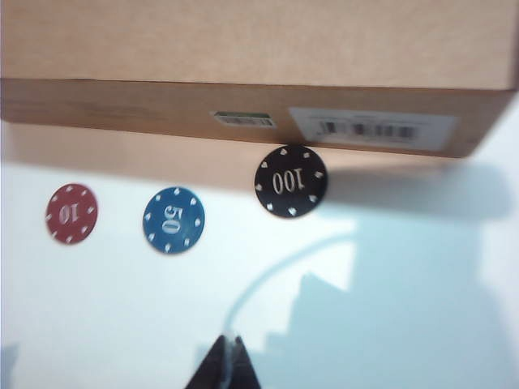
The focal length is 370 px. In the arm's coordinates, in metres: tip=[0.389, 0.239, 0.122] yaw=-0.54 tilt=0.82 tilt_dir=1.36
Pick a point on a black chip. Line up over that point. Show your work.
Black chip: at (289, 181)
Going straight down, the gripper lands at: (308, 308)
Error right in the picture ~ -0.008 m
Error up in the picture ~ 0.062 m
Picture right, in the arm's axes = (cos(yaw), sin(yaw)) = (cos(-0.54), sin(-0.54)) = (0.858, -0.514)
Picture up, in the arm's axes = (-sin(yaw), cos(yaw)) = (0.514, 0.858)
Move = error right * picture right + error up * picture up = -0.008 * (0.858, -0.514) + 0.062 * (0.514, 0.858) = (0.025, 0.057) m
Target = tip + move = (0.389, 0.239) + (0.025, 0.057) = (0.414, 0.296) m
Distance to move = sqrt(0.025**2 + 0.057**2) = 0.062 m
Lined up before the move (within 0.02 m)? 0.062 >= 0.02, so no
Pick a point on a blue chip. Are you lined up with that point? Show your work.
Blue chip: at (173, 220)
Going straight down, the gripper lands at: (308, 308)
Error right in the picture ~ -0.074 m
Error up in the picture ~ 0.044 m
Picture right, in the arm's axes = (cos(yaw), sin(yaw)) = (cos(-0.54), sin(-0.54)) = (0.858, -0.514)
Picture up, in the arm's axes = (-sin(yaw), cos(yaw)) = (0.514, 0.858)
Move = error right * picture right + error up * picture up = -0.074 * (0.858, -0.514) + 0.044 * (0.514, 0.858) = (-0.041, 0.076) m
Target = tip + move = (0.389, 0.239) + (-0.041, 0.076) = (0.348, 0.315) m
Distance to move = sqrt((-0.041)**2 + 0.076**2) = 0.086 m
Lined up (within 0.02 m)? 0.086 >= 0.02, so no
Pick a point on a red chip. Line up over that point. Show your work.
Red chip: at (70, 212)
Going straight down, the gripper lands at: (308, 308)
Error right in the picture ~ -0.148 m
Error up in the picture ~ 0.050 m
Picture right, in the arm's axes = (cos(yaw), sin(yaw)) = (cos(-0.54), sin(-0.54)) = (0.858, -0.514)
Picture up, in the arm's axes = (-sin(yaw), cos(yaw)) = (0.514, 0.858)
Move = error right * picture right + error up * picture up = -0.148 * (0.858, -0.514) + 0.050 * (0.514, 0.858) = (-0.101, 0.119) m
Target = tip + move = (0.389, 0.239) + (-0.101, 0.119) = (0.288, 0.358) m
Distance to move = sqrt((-0.101)**2 + 0.119**2) = 0.156 m
Lined up before the move (within 0.02 m)? 0.156 >= 0.02, so no
